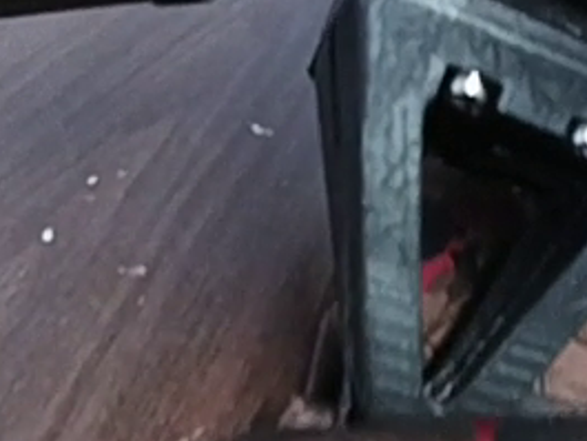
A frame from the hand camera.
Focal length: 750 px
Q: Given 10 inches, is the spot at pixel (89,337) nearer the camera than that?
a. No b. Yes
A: b
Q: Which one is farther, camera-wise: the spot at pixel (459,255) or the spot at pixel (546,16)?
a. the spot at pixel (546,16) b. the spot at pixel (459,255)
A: b
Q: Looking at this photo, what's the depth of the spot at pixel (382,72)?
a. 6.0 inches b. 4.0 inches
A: b
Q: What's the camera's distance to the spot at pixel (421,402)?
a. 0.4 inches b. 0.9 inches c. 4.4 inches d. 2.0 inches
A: c
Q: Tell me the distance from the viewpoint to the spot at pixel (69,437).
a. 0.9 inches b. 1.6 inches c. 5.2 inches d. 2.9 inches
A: c
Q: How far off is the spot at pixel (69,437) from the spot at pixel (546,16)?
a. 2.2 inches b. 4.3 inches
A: b
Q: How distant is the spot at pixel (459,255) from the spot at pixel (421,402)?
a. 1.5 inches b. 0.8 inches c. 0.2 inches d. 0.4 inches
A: a
